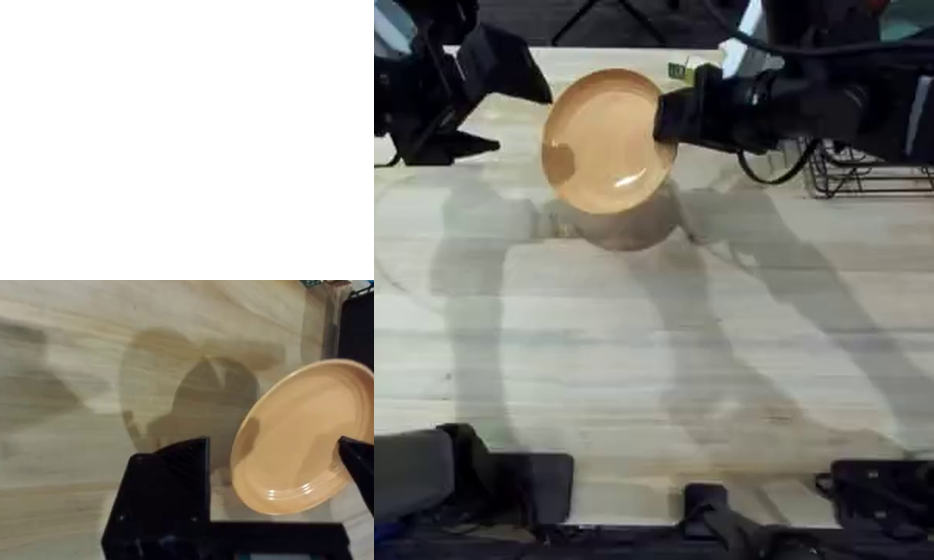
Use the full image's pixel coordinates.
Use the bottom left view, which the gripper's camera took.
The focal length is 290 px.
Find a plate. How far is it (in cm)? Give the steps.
Position in the image: (309, 436)
Edge pixels: (253, 509), (359, 362)
Apparent span = √((359 − 253)² + (509 − 362)²) = 181 px
Actual span ≈ 17.0 cm
Distance from the camera = focal length × actual span ÷ apparent span = 290 × 17.0 ÷ 181 = 27.2 cm
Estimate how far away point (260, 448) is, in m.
0.285
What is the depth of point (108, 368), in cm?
28.8
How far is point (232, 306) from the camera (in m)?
0.389
